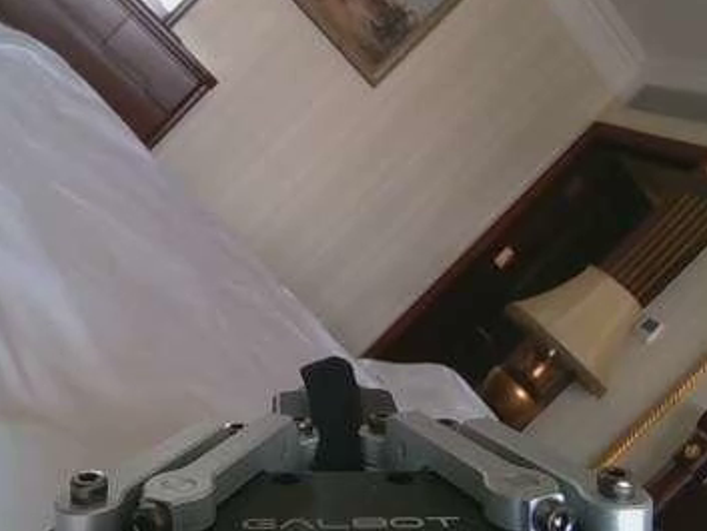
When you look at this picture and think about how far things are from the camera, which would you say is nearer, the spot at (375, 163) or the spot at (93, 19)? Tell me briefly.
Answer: The spot at (93, 19) is in front.
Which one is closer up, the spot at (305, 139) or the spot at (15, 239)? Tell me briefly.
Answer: The spot at (15, 239) is in front.
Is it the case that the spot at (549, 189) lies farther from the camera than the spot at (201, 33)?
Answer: yep
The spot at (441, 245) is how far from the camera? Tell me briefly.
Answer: It's roughly 4.00 metres from the lens.
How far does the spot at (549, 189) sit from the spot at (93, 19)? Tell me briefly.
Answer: Close to 2.29 metres.
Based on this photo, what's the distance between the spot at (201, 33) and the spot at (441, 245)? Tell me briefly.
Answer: Around 1.56 metres, point to point.
